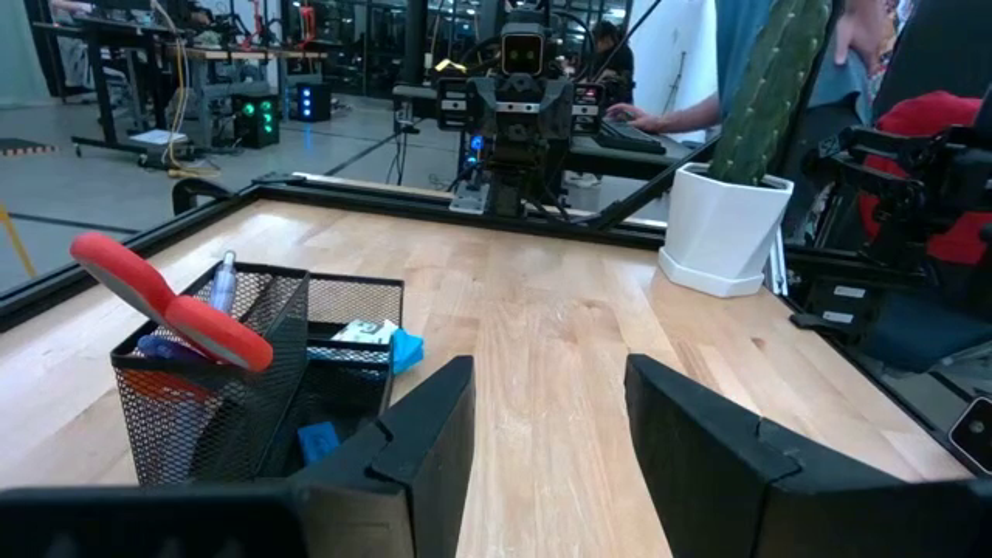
Prompt: So is the small blue eraser at (318, 436) left of the fingers, or right of them?
Response: left

Prompt: can u tell if the blue pen at (225, 278) is left or right of gripper
Response: left

Prompt: Which direction, up or down in its own view, must the hand go to point right at the small blue eraser at (318, 436)?
Response: down

Prompt: Ignoring left-right and up-down, how far ahead of the fingers along the gripper's pointing direction is the small blue eraser at (318, 436)?
Response: about 0.153 metres

